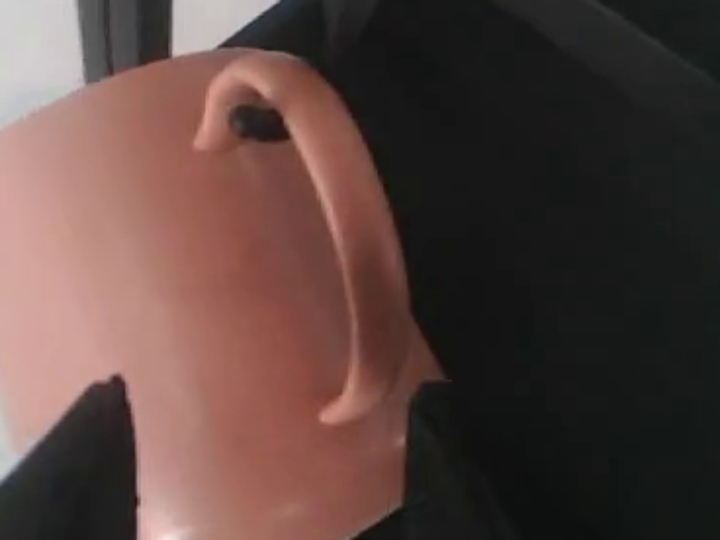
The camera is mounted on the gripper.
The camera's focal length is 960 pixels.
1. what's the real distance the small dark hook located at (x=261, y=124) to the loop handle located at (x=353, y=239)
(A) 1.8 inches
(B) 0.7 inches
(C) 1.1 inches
C
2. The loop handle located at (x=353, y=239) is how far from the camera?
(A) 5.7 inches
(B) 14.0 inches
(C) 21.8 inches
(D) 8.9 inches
A
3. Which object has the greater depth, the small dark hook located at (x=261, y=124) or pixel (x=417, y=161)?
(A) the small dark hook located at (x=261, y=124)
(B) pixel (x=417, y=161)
B
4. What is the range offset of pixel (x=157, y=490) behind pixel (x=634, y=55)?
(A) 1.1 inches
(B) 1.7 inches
B
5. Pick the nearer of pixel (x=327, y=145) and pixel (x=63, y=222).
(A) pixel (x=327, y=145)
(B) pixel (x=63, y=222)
A
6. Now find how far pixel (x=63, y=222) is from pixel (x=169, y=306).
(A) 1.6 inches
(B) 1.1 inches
B
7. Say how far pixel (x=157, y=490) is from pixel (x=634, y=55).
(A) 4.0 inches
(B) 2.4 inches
A
